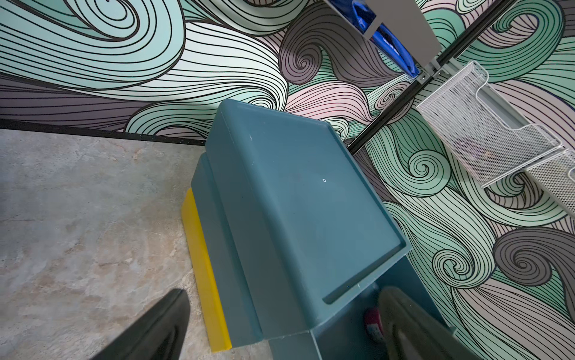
**Question:** What distance lies between the yellow strip and the tips of the gripper? I need it in centimetres.
**Answer:** 21.8 centimeters

